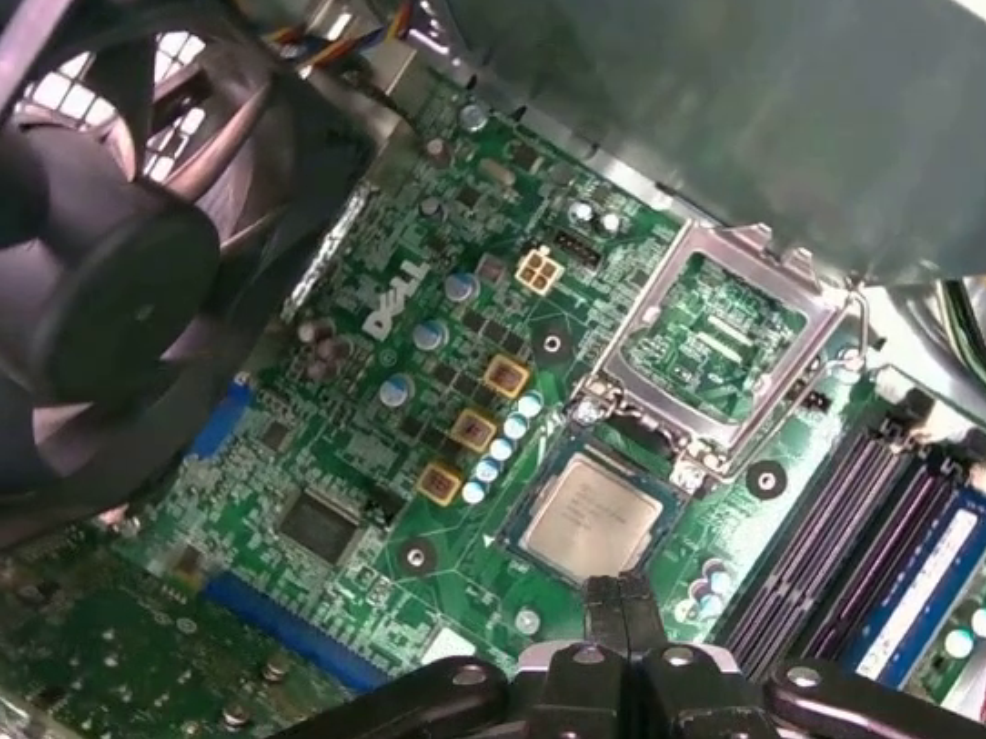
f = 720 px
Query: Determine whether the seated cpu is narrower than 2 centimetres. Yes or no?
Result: No
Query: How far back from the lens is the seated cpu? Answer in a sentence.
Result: It's about 20.7 centimetres away.
